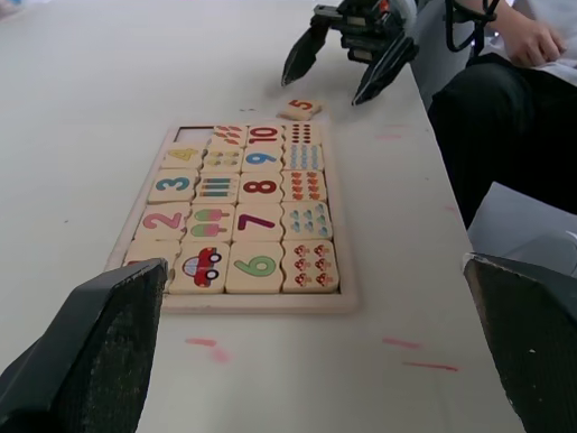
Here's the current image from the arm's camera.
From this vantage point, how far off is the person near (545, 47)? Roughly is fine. 94cm
